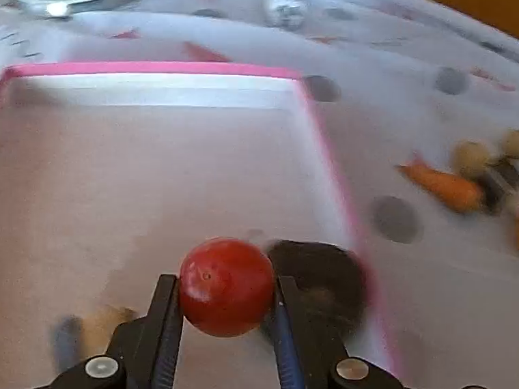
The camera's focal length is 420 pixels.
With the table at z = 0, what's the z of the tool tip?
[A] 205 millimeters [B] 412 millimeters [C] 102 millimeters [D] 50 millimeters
D
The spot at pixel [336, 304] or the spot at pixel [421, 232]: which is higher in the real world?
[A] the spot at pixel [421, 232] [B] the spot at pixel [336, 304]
B
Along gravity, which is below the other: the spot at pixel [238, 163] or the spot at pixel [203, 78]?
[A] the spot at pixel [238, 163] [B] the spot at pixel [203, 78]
A
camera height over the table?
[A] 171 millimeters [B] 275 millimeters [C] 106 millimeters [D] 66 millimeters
A
